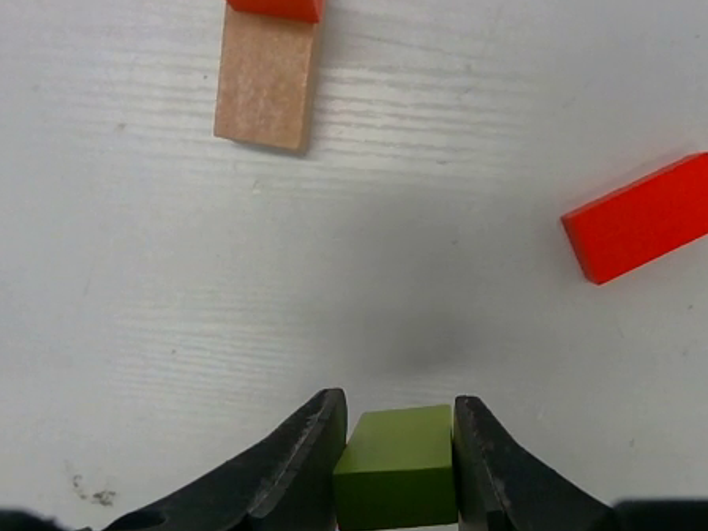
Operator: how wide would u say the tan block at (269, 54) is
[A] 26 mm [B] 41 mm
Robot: A
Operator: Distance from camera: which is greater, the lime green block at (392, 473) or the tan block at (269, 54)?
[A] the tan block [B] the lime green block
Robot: A
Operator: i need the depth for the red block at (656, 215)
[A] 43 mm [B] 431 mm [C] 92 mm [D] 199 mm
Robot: D
